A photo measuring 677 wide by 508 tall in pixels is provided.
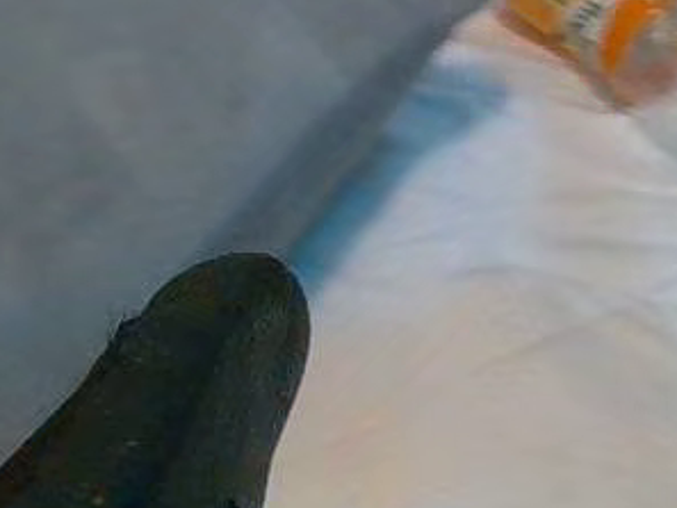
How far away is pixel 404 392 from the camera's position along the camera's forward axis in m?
0.301

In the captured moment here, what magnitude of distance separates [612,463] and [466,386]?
0.052 m

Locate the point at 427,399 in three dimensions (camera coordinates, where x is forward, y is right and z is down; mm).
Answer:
(299, 29, 47)

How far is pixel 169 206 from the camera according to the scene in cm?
24.7

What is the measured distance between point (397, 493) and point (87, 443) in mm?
222

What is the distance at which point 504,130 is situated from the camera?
1.212ft

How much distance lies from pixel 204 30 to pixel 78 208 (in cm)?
6.9

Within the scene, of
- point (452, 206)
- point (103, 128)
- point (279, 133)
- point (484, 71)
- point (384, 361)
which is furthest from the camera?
point (484, 71)

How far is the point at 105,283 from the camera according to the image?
232mm

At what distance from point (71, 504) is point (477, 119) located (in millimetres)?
327

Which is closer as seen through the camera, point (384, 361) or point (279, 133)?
point (279, 133)

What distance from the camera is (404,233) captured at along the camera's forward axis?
1.119 feet

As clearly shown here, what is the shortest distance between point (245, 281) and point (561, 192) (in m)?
0.270

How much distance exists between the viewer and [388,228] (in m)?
0.343

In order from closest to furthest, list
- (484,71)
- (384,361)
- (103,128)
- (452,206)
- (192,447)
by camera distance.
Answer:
(192,447) < (103,128) < (384,361) < (452,206) < (484,71)

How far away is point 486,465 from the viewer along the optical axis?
0.931 feet

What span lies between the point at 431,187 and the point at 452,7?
0.223 feet

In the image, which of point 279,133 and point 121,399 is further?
point 279,133

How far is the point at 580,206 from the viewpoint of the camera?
34.1cm

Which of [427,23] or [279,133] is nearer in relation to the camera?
[279,133]

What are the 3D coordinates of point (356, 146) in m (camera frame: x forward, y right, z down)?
(0.320, 0.007, -0.036)

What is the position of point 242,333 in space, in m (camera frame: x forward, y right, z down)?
(0.085, -0.008, 0.007)

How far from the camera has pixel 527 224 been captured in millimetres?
338
